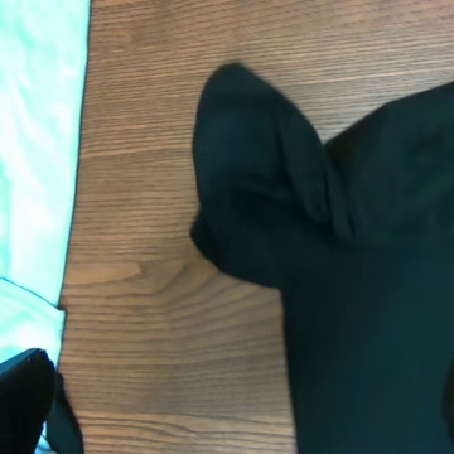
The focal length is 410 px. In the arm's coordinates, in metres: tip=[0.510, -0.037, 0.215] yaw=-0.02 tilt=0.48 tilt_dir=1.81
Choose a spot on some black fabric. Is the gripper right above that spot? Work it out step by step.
Black fabric: pixel (444, 232)
Spot straight below the gripper: (287, 274)
Error right in the image: about 0.114 m
Error up in the image: about 0.033 m
Image right, in the arm's axes = (cos(yaw), sin(yaw)) = (cos(-0.02), sin(-0.02)) = (1.000, -0.020)
Image up, in the arm's axes = (-sin(yaw), cos(yaw)) = (0.020, 1.000)
Move = error right * image right + error up * image up = 0.114 * (1.000, -0.020) + 0.033 * (0.020, 1.000) = (0.115, 0.031) m
Target = tip + move = (0.510, -0.037) + (0.115, 0.031) = (0.625, -0.006) m
Length of the move = sqrt(0.115^2 + 0.031^2) = 0.119 m
Lined up (within 0.02 m)? 0.119 >= 0.02, so no
